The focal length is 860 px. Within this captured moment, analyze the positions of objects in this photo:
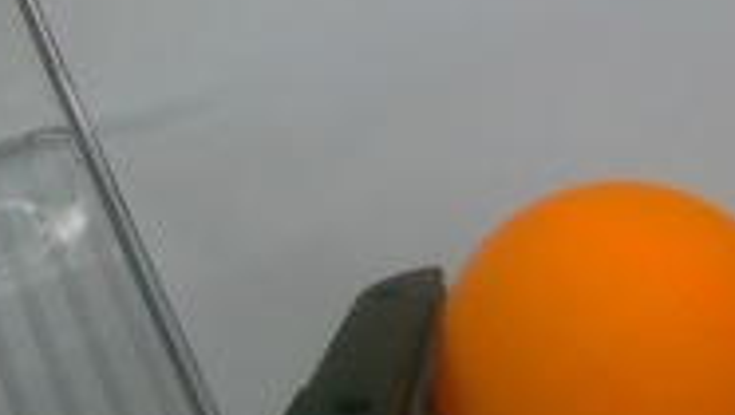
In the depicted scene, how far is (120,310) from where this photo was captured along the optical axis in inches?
9.28

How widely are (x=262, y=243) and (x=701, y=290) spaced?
0.190 metres

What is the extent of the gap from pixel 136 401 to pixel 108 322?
0.024 m

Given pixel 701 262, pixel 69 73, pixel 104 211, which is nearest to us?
pixel 701 262

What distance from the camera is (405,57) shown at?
0.289 m

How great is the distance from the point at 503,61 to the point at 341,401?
228mm

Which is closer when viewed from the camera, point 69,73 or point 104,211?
point 104,211

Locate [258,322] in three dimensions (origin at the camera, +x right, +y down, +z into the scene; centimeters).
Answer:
(-2.7, 3.0, 23.2)

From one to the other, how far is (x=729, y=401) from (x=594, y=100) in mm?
226

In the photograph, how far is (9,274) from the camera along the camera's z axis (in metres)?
0.242

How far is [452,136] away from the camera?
10.60 inches

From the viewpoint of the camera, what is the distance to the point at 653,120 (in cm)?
27.2

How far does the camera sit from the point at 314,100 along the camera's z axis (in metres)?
0.278

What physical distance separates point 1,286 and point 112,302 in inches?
1.10

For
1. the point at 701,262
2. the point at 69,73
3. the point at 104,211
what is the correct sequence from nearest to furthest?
1. the point at 701,262
2. the point at 104,211
3. the point at 69,73

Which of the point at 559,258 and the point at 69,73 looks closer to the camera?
the point at 559,258

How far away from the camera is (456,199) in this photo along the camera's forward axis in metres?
0.255

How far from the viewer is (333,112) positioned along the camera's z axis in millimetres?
275

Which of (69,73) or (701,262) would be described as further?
(69,73)

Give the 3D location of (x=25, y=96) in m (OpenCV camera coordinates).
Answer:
(-0.098, -0.032, 0.279)

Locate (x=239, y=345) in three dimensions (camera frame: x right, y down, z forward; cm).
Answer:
(-3.2, 3.6, 22.8)

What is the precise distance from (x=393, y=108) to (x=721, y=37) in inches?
4.82

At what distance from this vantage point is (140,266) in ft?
0.799
